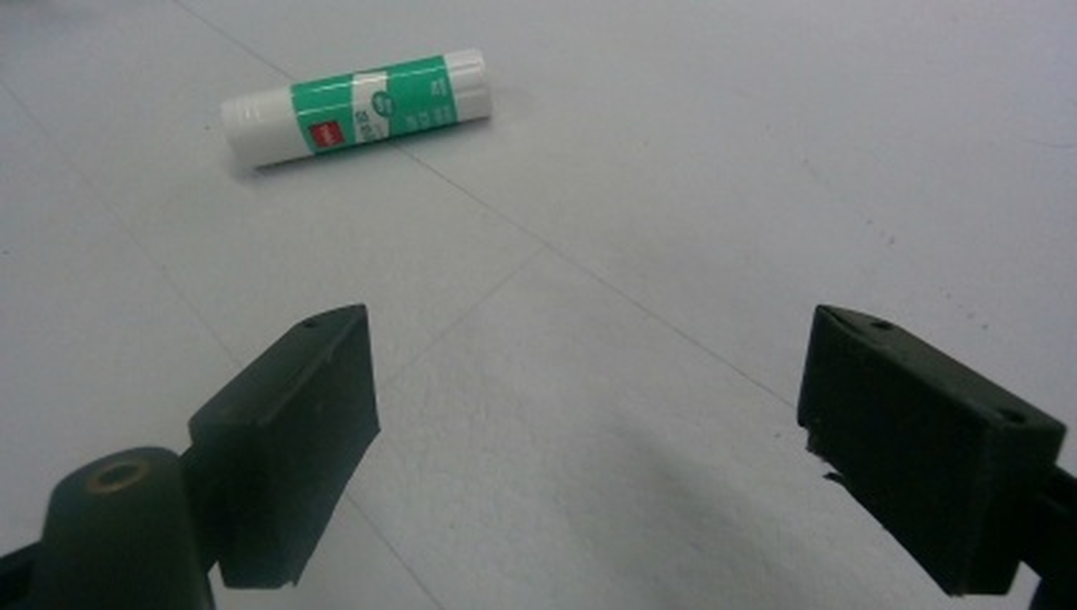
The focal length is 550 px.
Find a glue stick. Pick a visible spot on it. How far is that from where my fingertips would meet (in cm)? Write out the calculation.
Where the fingertips would meet: pixel (581, 336), depth ~ 11.2 cm
Glue stick: pixel (316, 118), depth ~ 19.8 cm
Ahead = object depth - fingertip depth = 19.8 - 11.2 = 8.6 cm
Right of the fingertips ~ -8.9 cm
Down from the fingertips ~ -7.4 cm
Total distance = sqrt(ahead**2 + right**2 + down**2) = sqrt(8.6**2 + (-8.9)**2 + (-7.4)**2) = 14.4 cm
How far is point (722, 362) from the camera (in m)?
0.154
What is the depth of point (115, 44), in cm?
28.1
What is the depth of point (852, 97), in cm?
21.6
